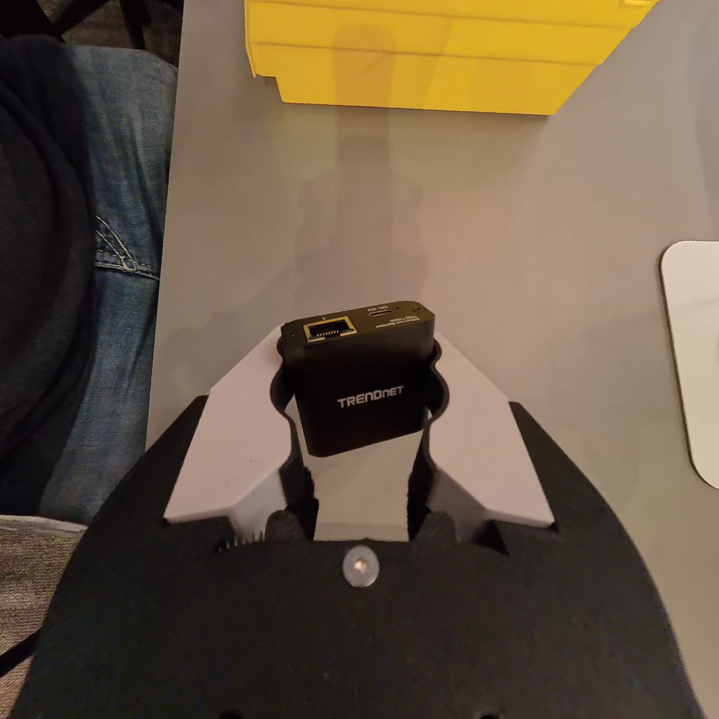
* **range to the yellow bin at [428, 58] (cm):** 24.0
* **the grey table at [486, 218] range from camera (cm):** 28.1
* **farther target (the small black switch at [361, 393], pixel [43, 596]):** pixel [43, 596]
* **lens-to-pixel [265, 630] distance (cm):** 4.3
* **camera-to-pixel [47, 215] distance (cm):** 21.1
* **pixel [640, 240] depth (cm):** 28.9
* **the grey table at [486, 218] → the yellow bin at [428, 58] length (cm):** 13.2
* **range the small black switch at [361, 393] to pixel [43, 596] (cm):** 127.7
